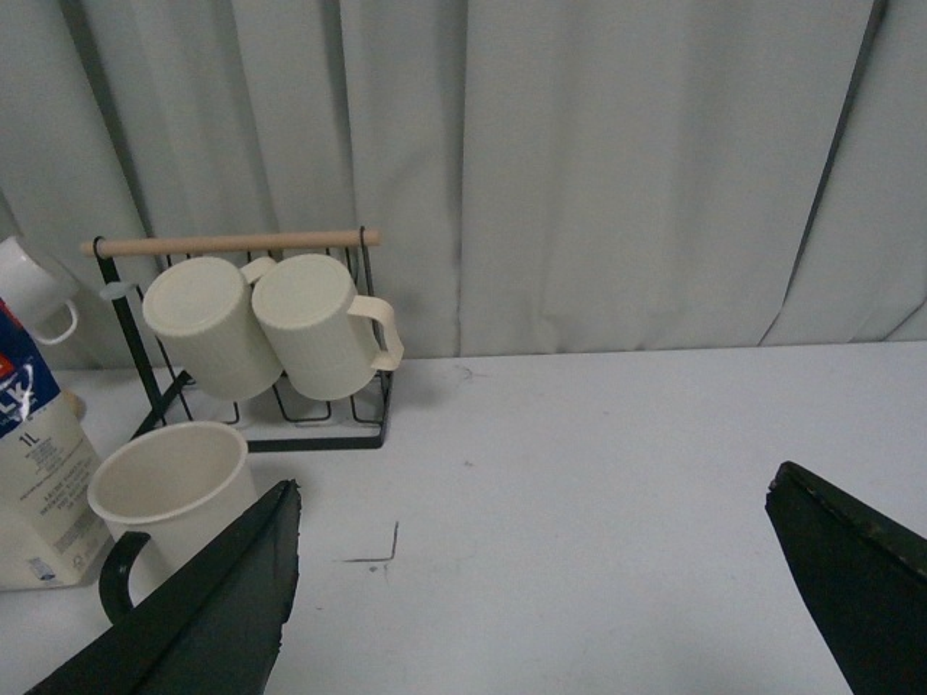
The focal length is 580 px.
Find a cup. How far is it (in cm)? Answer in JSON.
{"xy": [310, 310], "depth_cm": 41.2}
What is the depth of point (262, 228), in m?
0.53
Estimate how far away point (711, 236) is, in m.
0.56
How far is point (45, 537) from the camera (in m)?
0.35
